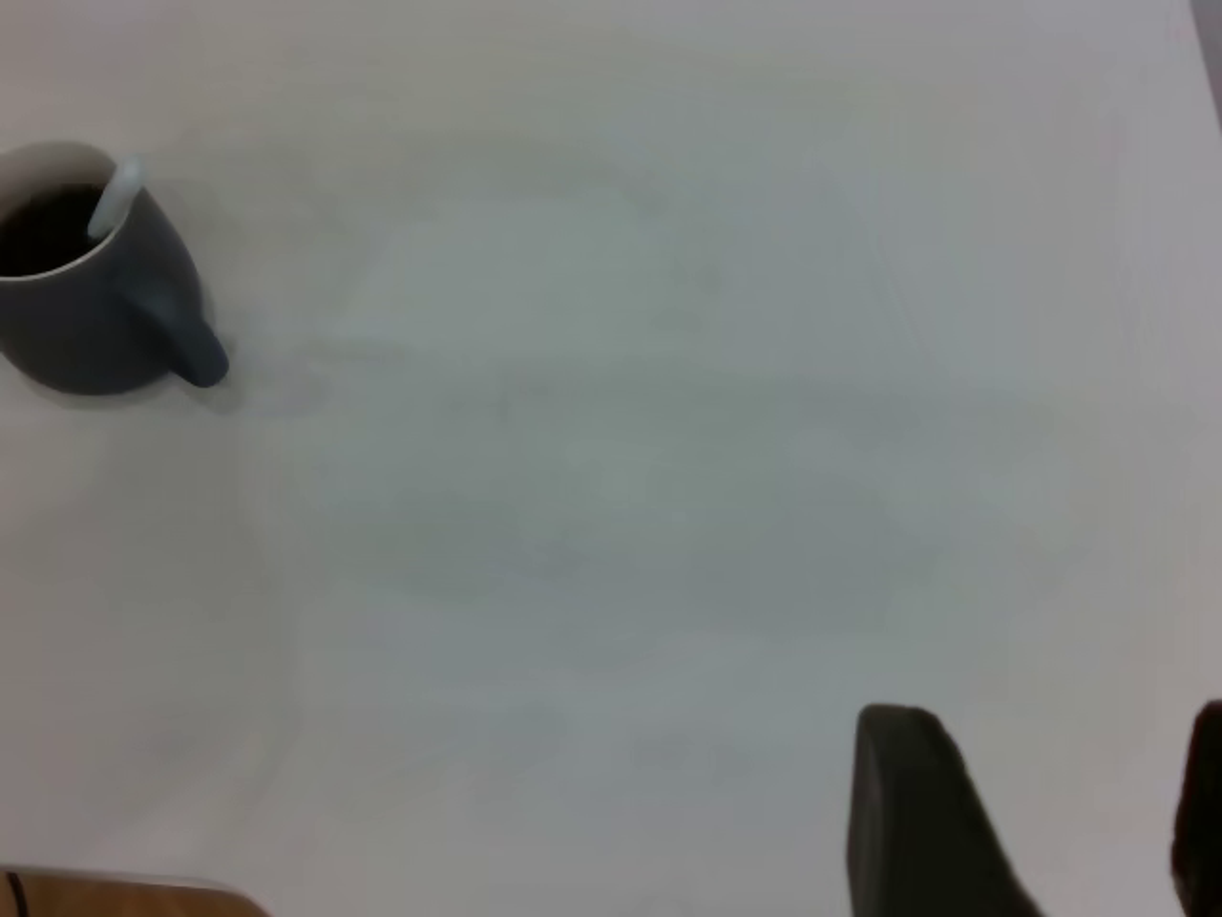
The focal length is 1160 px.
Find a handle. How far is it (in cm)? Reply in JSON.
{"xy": [197, 354], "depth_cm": 51.0}
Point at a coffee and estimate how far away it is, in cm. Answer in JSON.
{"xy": [44, 237], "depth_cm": 49.3}
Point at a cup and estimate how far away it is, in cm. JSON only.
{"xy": [100, 323], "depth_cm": 49.1}
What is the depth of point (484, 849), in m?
0.443
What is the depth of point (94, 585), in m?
0.488
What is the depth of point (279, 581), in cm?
49.1
